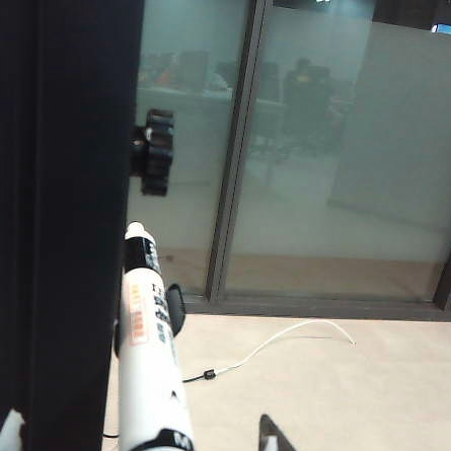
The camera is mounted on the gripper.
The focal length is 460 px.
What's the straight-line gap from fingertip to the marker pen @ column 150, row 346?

It's 21 millimetres.

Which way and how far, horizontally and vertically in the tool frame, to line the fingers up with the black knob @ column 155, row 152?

Shift 1 millimetre to the right and 42 millimetres up.

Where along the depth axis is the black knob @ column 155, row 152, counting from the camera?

About 111 millimetres.

